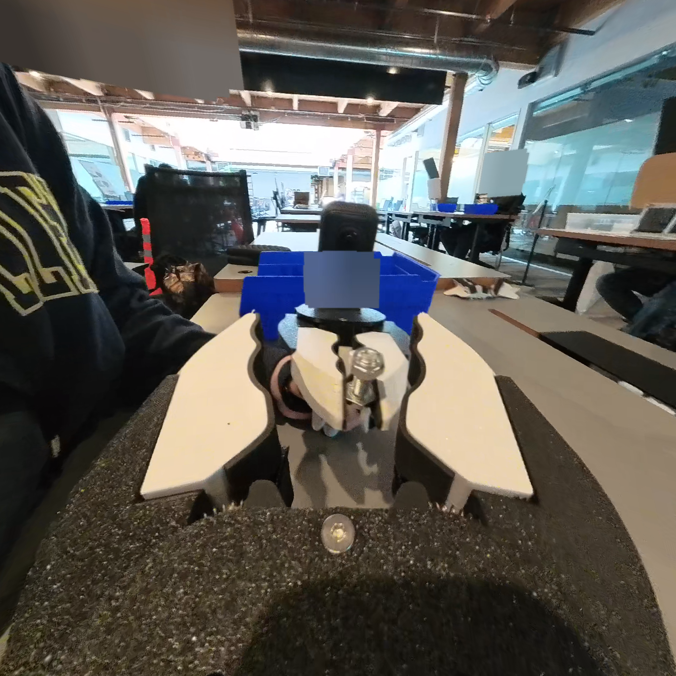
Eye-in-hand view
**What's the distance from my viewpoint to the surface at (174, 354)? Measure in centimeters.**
28.0 cm

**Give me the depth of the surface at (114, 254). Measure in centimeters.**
31.3 cm

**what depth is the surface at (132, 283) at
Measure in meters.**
0.322 m

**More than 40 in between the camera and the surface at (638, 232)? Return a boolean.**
true

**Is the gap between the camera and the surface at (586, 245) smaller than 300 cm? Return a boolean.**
true

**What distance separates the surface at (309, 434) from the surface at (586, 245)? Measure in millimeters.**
2241 mm

